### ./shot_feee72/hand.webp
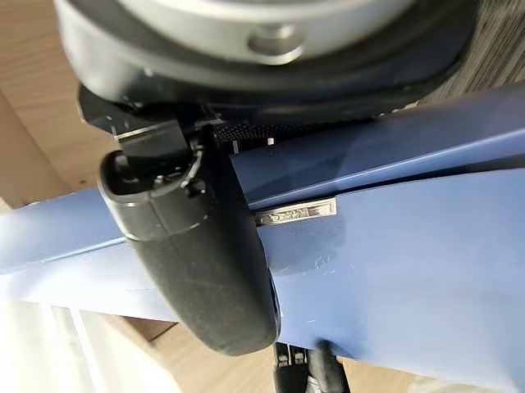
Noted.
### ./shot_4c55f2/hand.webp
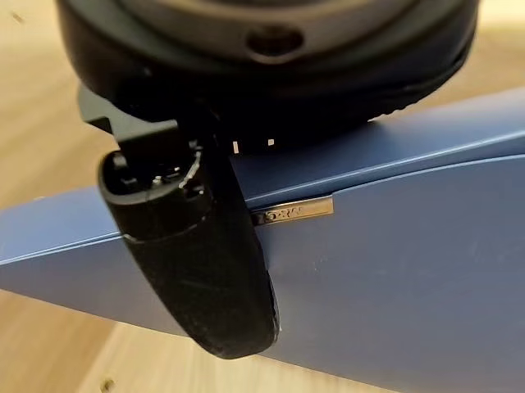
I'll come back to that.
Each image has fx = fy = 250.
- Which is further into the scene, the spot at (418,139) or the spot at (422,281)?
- The farther one is the spot at (422,281).
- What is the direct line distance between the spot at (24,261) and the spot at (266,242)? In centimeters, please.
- My estimate is 10.3 cm.
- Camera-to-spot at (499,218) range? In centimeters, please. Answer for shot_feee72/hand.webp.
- The spot at (499,218) sits about 8.9 cm away.
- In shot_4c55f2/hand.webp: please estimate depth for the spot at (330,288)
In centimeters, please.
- The spot at (330,288) sits about 10.7 cm away.
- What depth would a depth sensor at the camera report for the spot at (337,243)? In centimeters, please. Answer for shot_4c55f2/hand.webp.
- Estimated at 9.5 cm.
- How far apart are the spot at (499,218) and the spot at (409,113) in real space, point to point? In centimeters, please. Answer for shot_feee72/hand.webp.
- Just about 5.0 cm.
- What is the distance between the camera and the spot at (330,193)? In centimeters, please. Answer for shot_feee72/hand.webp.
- I'd estimate 8.8 cm.
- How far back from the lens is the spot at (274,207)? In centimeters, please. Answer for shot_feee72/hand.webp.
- I'd estimate 8.8 cm.
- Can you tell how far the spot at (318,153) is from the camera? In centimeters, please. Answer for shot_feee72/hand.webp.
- Somewhere near 8.8 cm.
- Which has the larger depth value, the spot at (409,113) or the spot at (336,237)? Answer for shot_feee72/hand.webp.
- I think the spot at (336,237).
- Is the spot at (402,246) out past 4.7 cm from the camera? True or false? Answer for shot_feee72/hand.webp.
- true
